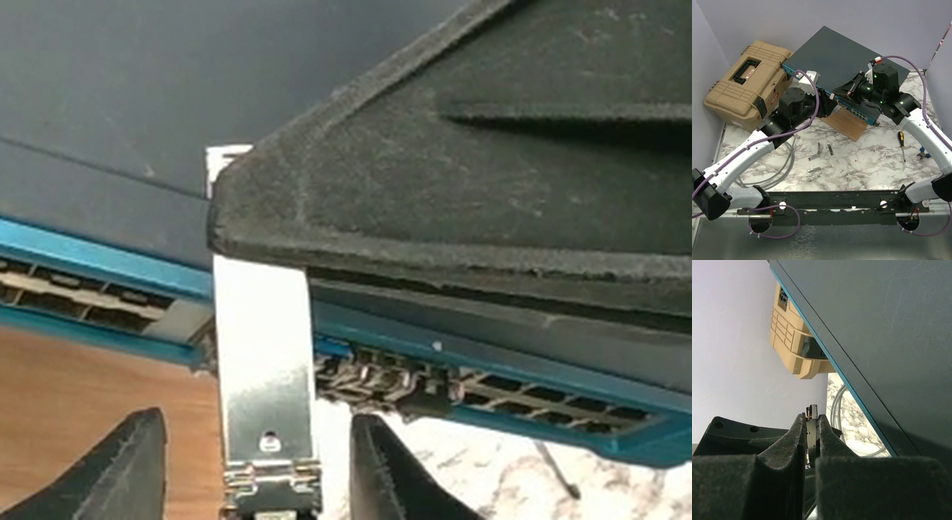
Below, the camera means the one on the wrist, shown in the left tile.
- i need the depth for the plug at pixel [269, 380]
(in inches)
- Approximately 4.9in.
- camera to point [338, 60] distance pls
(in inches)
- That's 8.5in.
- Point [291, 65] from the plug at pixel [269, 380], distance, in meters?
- I get 0.104m.
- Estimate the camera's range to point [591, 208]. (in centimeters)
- Maybe 12.7cm.
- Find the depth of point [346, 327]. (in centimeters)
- It's 18.4cm away.
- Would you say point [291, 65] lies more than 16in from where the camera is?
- no
